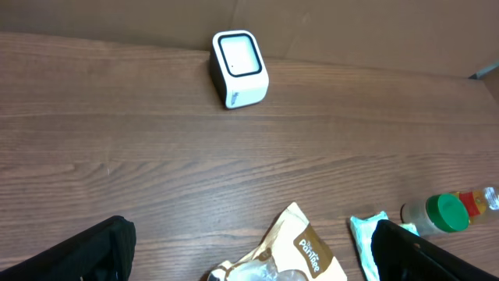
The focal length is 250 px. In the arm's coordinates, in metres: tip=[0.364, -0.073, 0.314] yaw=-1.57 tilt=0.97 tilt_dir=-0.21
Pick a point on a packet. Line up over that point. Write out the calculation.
Packet: pixel (293, 257)
Spot straight below the gripper: (184, 262)
Gap right in the image ≈ 0.158 m
Gap up in the image ≈ 0.009 m
Image right, in the arm's axes = (cos(yaw), sin(yaw)) = (cos(-1.57), sin(-1.57)) = (0.001, -1.000)
Image up, in the arm's axes = (-sin(yaw), cos(yaw)) = (1.000, 0.001)
Move = gap right × image right + gap up × image up = 0.158 × (0.001, -1.000) + 0.009 × (1.000, 0.001) = (0.009, -0.158) m
New position = tip + move = (0.364, -0.073) + (0.009, -0.158) = (0.373, -0.231) m
Distance to move = √(0.009² + (-0.158)²) = 0.158 m
Lined up before the move (within 0.02 m)? 0.158 ≥ 0.02, so no
